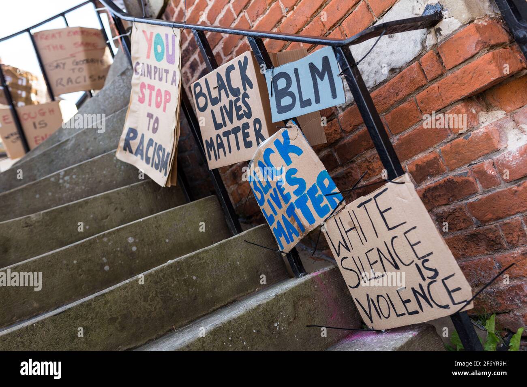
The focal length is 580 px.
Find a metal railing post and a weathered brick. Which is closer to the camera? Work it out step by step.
Metal railing post: at (198, 138), depth ≈ 220.2 cm
Weathered brick: at (471, 41), depth ≈ 156.4 cm
Compare the depths: 156.4 < 220.2
Answer: weathered brick
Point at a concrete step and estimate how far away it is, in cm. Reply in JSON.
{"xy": [272, 318], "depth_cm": 172.2}
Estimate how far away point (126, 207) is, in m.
2.33
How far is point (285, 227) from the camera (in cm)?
178.7
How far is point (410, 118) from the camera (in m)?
1.73
